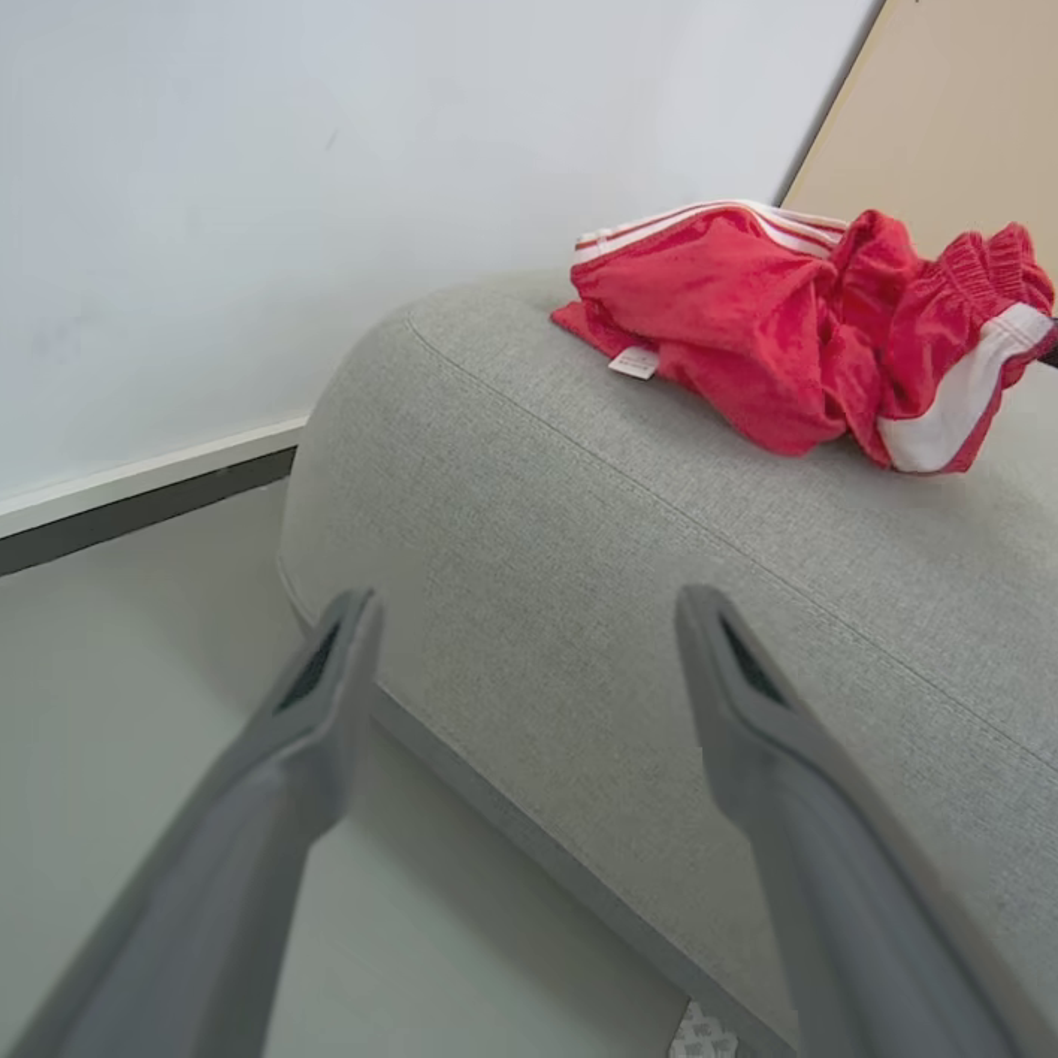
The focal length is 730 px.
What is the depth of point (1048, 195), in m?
1.254
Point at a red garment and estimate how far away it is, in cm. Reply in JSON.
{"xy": [833, 335], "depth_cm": 36.5}
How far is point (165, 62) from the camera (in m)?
0.454
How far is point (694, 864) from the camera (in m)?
0.391
